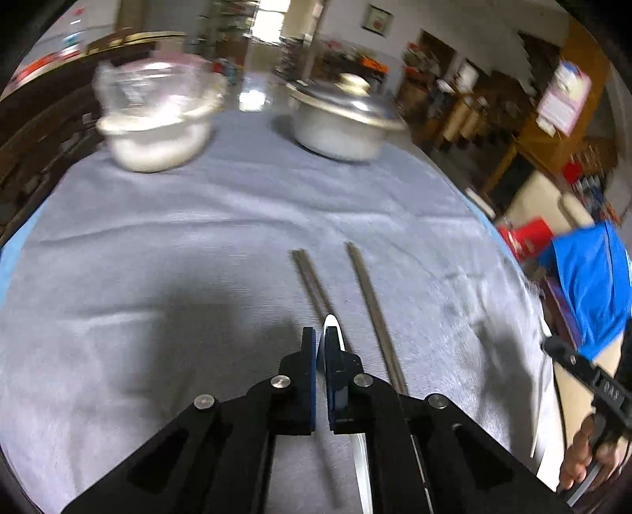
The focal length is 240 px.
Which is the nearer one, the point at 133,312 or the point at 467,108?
the point at 133,312

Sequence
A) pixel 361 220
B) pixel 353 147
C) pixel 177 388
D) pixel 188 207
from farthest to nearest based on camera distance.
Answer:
pixel 353 147 → pixel 361 220 → pixel 188 207 → pixel 177 388

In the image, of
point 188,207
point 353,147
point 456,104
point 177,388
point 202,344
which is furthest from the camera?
point 456,104

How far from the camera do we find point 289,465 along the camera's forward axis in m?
0.125

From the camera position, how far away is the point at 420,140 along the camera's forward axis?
2708mm

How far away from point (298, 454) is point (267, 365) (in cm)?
7.1

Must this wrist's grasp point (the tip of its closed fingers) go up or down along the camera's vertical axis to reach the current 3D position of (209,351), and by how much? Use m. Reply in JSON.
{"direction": "down", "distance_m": 0.024}

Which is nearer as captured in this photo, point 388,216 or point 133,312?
point 133,312

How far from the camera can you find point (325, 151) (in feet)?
1.198

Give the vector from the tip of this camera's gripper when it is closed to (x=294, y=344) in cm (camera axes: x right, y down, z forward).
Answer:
(-1.6, 2.2, 5.2)

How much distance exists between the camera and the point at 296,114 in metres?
0.351

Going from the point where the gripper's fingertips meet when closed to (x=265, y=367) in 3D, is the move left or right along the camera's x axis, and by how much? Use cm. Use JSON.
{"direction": "left", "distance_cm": 3.6}

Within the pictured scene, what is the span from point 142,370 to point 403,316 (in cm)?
23.3

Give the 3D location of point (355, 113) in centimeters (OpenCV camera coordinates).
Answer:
(5.8, -23.2, 29.8)

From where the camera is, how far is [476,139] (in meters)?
2.464

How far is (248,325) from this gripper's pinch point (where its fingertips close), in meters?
0.073

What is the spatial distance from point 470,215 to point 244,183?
432mm

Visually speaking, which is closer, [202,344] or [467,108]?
[202,344]

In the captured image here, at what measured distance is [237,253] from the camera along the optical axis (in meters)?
0.219

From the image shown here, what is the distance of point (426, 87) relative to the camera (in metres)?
3.423

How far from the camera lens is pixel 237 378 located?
155mm

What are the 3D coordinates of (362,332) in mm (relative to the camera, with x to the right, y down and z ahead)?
(41, 53, 204)

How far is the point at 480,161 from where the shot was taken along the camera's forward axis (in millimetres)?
2192

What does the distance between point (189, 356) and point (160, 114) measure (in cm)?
26.0

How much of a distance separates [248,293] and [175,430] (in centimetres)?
14.9

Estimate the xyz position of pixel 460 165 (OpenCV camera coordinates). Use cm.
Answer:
(168.9, -124.0, 226.7)

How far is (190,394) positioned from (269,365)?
63mm
